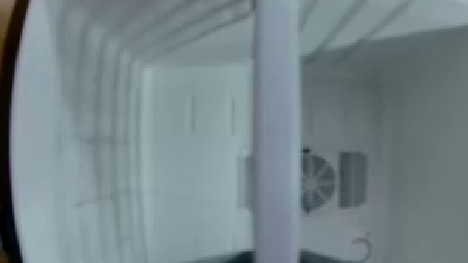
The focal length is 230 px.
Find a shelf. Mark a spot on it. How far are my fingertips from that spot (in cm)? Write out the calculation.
Where the fingertips would meet: at (277, 242), depth: about 11.0 cm
Shelf: at (275, 51), depth: about 7.3 cm
Ahead = object depth - fingertip depth = 7.3 - 11.0 = -3.7 cm
Right of the fingertips: about -0.3 cm
Down from the fingertips: about -8.0 cm
Distance = sqrt(ahead^2 + right^2 + down^2) = sqrt((-3.7)^2 + (-0.3)^2 + (-8.0)^2) = 8.8 cm
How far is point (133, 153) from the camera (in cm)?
29.2
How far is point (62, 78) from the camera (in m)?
0.159
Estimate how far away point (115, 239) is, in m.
0.236
